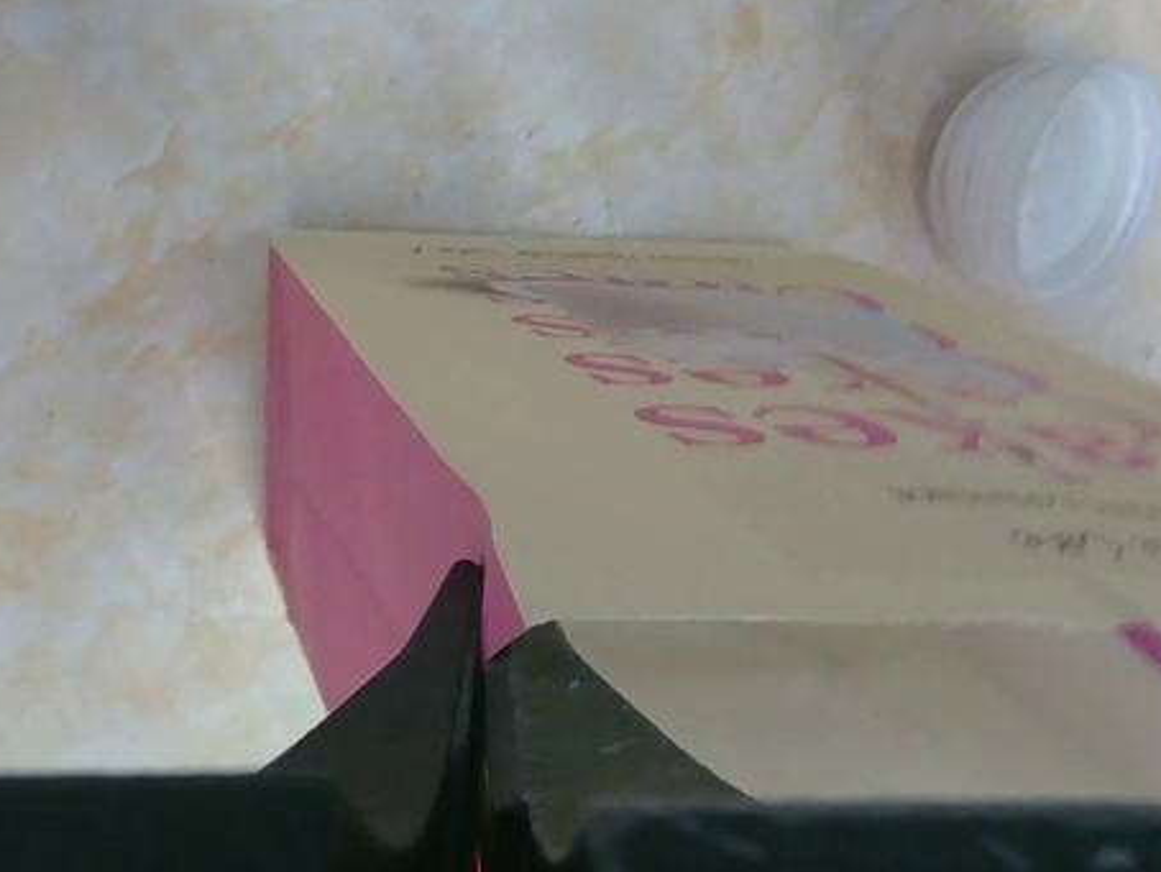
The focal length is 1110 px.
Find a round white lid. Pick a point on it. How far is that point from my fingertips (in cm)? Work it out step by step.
Where the fingertips would meet: at (488, 586), depth: about 14.9 cm
Round white lid: at (1054, 147), depth: about 40.7 cm
Forward = object depth - fingertip depth = 40.7 - 14.9 = 25.8 cm
Right of the fingertips: about 21.0 cm
Down from the fingertips: about -12.9 cm
Total distance = sqrt(forward^2 + right^2 + down^2) = sqrt(25.8^2 + 21.0^2 + (-12.9)^2) = 35.7 cm
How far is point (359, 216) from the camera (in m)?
0.38
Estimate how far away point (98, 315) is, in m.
0.36
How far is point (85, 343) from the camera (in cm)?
36.4
